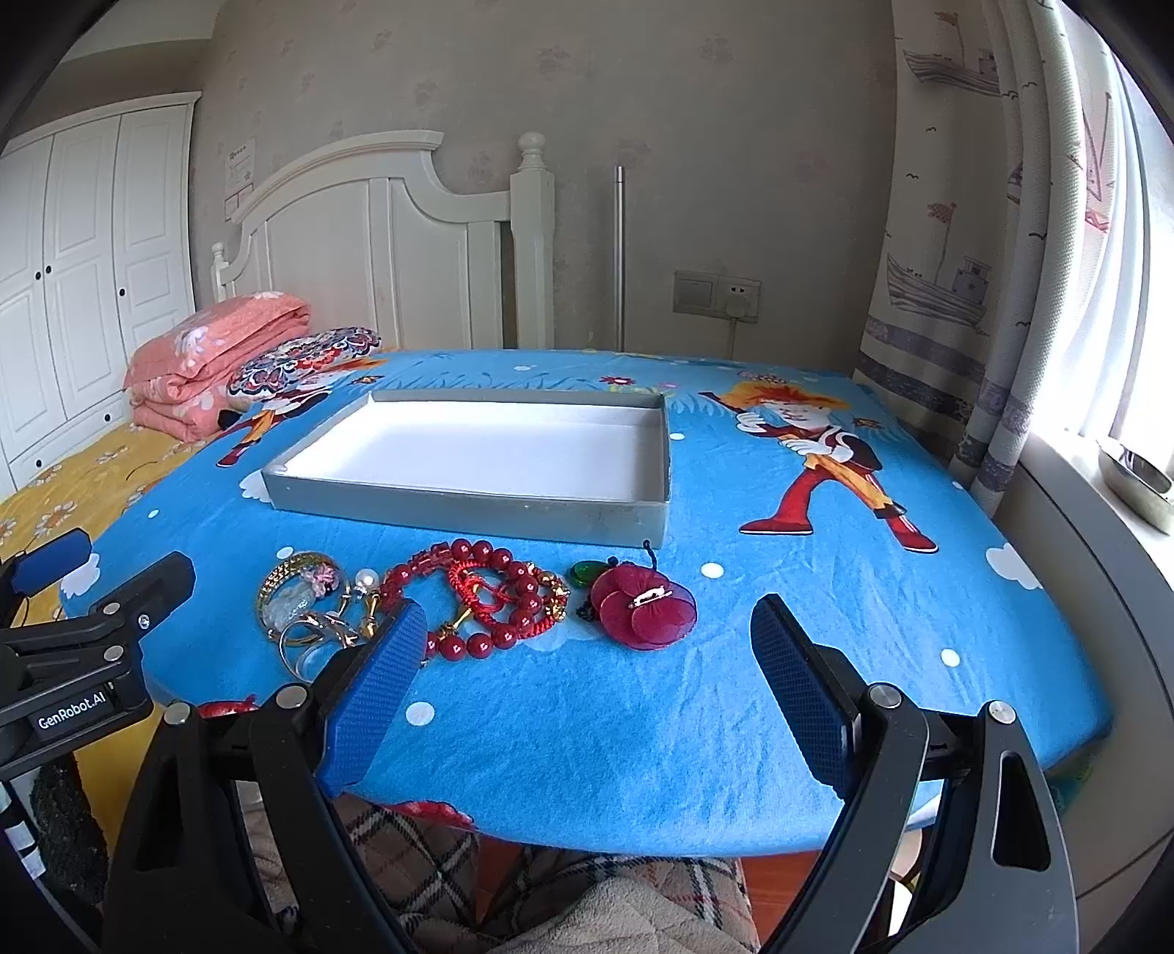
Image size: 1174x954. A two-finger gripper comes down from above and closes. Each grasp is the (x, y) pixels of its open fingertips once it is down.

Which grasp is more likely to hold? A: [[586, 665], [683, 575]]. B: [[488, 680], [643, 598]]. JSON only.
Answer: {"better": "A", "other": "finger_hits_object"}

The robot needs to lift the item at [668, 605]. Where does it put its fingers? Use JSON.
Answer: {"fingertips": [[568, 611], [715, 627]]}

